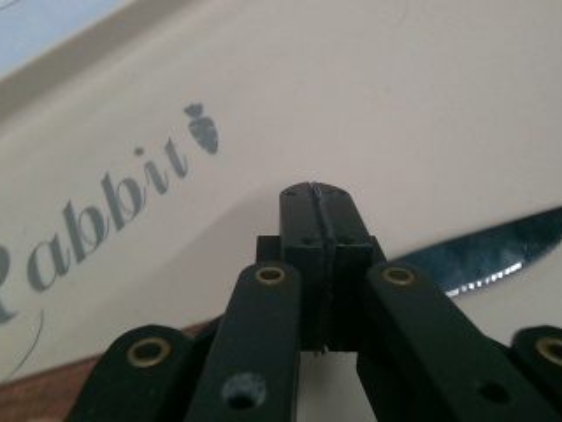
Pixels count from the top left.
[request] How far off is the surface at <74, 34> from whoever took this picture, in inches?
[reply] About 4.7 inches
[request] Which one is closer up, the surface at <262, 232> or the surface at <225, 71>?
[reply] The surface at <262, 232>
[request] Work out which of the surface at <490, 250> and the surface at <364, 37> is closer to the camera.
[reply] The surface at <490, 250>
[request] Distance of the surface at <137, 138> from the lens, in inches?
[reply] About 4.7 inches
[request] If you stretched a string from the surface at <262, 232> straight to the surface at <74, 34>, how long would it be, in inches?
[reply] About 3.5 inches
[request] How far is it from the surface at <364, 37> over to the surface at <225, 71>, in inches?
[reply] About 2.2 inches
